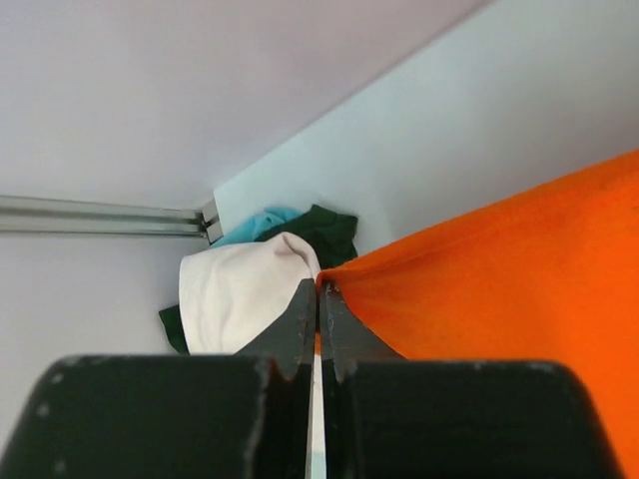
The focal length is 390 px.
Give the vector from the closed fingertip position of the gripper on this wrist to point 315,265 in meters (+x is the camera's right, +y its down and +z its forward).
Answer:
(-0.004, 0.008, 0.181)

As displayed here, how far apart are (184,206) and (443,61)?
35.4 centimetres

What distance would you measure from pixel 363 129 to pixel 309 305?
28.6 cm

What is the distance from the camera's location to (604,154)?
258 millimetres

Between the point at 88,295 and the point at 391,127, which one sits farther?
the point at 88,295

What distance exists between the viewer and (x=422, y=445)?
30 mm

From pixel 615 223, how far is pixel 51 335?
444 millimetres

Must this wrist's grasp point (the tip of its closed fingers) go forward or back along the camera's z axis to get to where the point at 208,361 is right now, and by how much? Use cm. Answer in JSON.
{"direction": "back", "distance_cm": 11.5}

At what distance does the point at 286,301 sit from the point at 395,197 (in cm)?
13.4

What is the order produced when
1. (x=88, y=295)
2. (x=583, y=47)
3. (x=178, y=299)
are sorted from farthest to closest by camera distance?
1. (x=178, y=299)
2. (x=88, y=295)
3. (x=583, y=47)

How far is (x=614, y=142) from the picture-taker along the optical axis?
10.04 inches

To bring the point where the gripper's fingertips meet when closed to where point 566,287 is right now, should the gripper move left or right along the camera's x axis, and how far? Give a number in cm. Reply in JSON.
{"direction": "right", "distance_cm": 10.6}

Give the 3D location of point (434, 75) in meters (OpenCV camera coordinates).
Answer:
(0.095, -0.135, 0.329)

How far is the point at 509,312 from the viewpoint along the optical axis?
6.64 inches

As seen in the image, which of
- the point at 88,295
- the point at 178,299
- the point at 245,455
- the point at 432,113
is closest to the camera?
the point at 245,455

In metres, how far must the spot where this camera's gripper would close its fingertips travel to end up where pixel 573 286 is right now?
0.109

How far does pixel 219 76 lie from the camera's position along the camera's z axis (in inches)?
11.51

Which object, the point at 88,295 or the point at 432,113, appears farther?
the point at 88,295

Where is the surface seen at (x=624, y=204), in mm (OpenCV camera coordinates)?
(123, -12, 157)

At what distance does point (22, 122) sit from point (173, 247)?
10.38 inches

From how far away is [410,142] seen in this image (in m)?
0.341

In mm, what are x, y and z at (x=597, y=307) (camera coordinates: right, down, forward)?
(117, 31, 163)

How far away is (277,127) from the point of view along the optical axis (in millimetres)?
393

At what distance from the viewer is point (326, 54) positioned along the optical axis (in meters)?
0.308

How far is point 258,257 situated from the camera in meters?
0.328

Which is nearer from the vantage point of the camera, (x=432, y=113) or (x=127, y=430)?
(x=127, y=430)

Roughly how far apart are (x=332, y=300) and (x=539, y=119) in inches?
9.73
